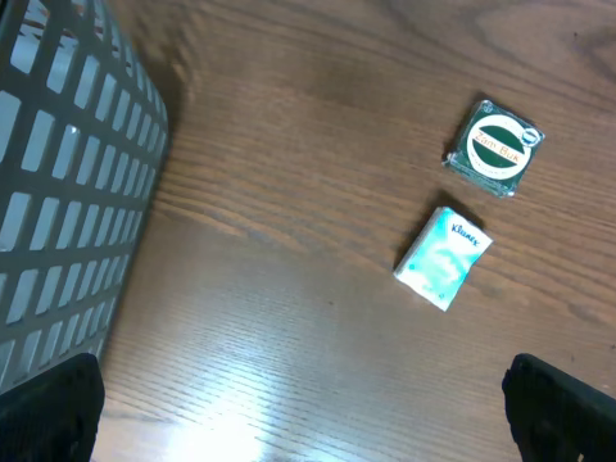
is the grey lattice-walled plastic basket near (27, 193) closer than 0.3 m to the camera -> yes
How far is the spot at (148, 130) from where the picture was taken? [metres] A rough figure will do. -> 0.31 m
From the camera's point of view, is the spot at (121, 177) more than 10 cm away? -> yes
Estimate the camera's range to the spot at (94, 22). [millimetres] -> 199 mm
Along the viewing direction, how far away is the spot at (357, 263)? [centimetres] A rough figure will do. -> 38 cm
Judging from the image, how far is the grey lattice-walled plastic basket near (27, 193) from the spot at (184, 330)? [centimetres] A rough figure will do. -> 22 cm
